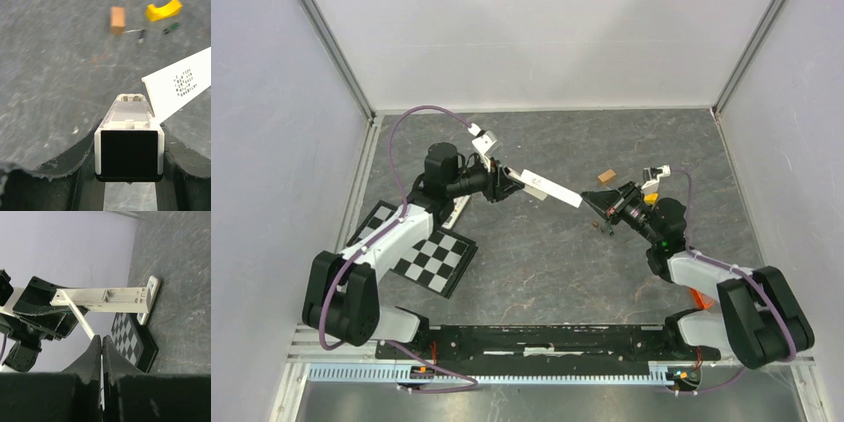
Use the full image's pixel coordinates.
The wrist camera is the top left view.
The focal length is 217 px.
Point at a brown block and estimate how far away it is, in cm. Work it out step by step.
Position in the image: (117, 18)
Edge pixels: (117, 6), (117, 34)
Size in pixels = 34 - 6 = 28 px
Actual size ~ 5.7 cm
Distance from the camera = focal length * actual size / size in pixels = 217 * 5.7 / 28 = 44.2 cm
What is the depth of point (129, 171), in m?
0.092
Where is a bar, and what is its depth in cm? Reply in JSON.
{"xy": [130, 121], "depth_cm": 10.7}
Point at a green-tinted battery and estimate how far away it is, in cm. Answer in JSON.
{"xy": [172, 27], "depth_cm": 46.3}
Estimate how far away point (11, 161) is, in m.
0.294
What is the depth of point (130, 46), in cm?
42.4
